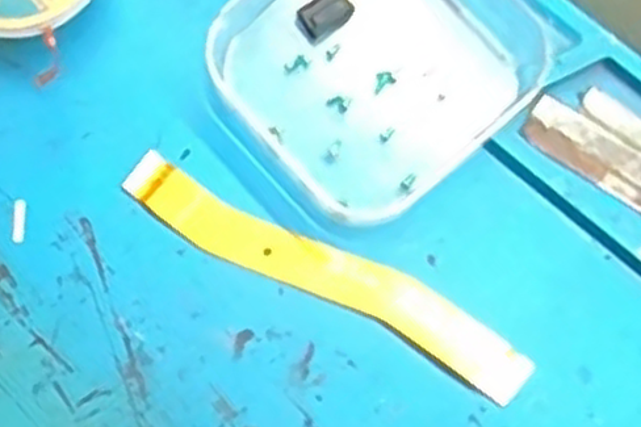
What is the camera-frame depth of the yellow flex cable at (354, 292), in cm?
20.4
